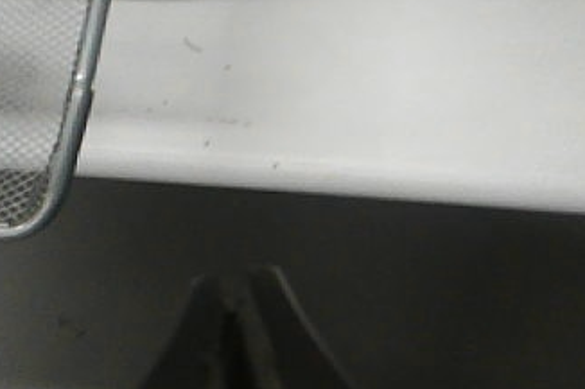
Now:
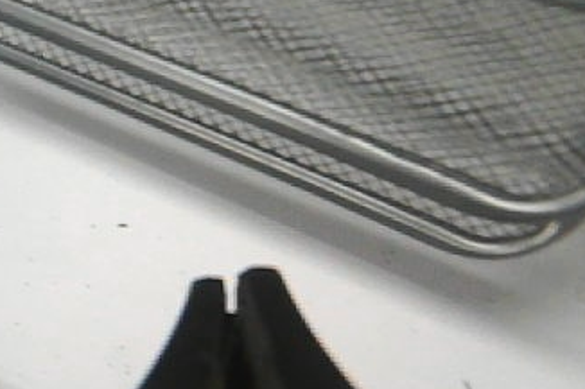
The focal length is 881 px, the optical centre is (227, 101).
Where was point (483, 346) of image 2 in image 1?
[190, 20]
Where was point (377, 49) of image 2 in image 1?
out of view
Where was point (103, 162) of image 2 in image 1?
out of view
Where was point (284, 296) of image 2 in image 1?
on the gripper
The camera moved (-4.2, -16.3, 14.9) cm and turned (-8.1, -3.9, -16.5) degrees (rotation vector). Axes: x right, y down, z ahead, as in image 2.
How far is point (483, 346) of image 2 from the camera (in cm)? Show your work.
Same point in image 1: (190, 20)
Lens distortion: small
Corrected for the turn = (190, 20) rotated by (8.1, 3.9, 16.5) degrees = (292, -105)
Shift in y = -105 - 346 = -451 px
Pixels from centre = -105 - 101 = -206 px
Depth = (focal length * move down - pixels from centre * move ahead) / shift = (881 * (-16.3) - (-206) * 14.9) / (-451) = (-14360.3 - (-3069.4)) / (-451) = -11290.9 / (-451) = 25.0 cm
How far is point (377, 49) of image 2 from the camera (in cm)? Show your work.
Same point in image 1: out of view, so can't triangulate
Depth by eye ~ 27.0 cm
